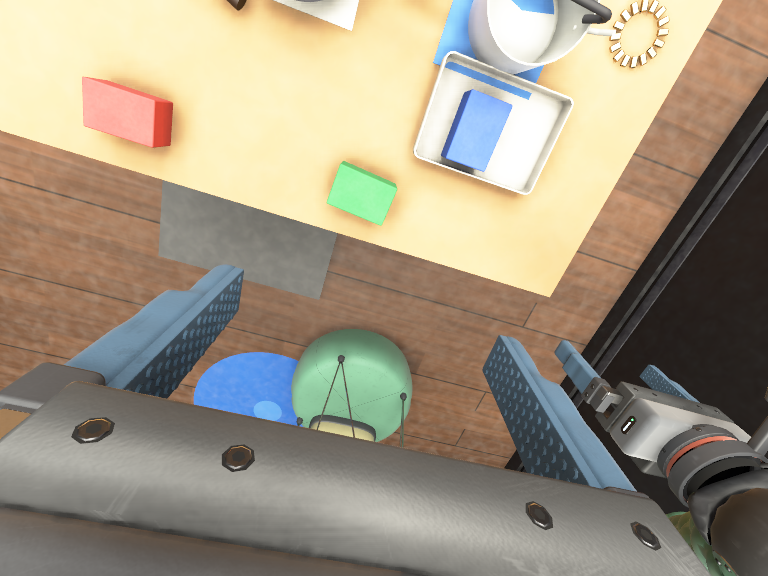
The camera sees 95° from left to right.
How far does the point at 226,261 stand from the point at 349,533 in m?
1.497

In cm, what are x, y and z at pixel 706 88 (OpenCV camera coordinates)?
(108.9, -67.4, 118.5)

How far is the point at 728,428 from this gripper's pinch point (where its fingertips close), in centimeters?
36.7

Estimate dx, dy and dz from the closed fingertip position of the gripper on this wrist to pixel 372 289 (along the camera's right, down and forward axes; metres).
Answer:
(-0.043, -0.009, 1.332)

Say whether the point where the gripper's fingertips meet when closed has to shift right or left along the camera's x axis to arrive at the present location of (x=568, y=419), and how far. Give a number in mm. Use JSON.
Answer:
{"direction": "right", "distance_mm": 63}

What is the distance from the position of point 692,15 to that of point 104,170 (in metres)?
1.624

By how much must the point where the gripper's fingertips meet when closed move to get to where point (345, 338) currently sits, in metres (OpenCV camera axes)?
(-0.156, 0.197, 1.322)

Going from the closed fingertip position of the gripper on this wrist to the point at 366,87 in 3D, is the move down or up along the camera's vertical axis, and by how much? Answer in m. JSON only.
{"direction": "up", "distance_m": 0.284}

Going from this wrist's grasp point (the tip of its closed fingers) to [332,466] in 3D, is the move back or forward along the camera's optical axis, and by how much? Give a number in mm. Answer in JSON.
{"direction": "back", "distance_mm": 95}

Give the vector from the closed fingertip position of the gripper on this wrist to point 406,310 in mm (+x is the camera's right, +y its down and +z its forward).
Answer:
(104, 83, 1377)

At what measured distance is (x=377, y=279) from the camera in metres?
1.465

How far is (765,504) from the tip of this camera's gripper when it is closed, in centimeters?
29.6

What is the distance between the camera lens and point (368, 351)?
1.423 metres

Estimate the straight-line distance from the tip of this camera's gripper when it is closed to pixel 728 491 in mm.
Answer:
319

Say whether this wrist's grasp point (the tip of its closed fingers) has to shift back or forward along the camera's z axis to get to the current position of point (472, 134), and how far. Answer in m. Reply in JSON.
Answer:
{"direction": "forward", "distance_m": 0.301}

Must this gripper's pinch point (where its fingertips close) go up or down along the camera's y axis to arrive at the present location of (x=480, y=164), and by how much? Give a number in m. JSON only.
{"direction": "up", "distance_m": 0.180}

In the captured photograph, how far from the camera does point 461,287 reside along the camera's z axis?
148.6 centimetres

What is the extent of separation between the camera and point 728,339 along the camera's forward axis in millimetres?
1088

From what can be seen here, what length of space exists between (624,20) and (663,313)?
123.3cm

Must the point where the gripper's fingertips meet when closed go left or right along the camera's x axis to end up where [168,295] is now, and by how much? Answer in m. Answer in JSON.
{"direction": "left", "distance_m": 0.061}
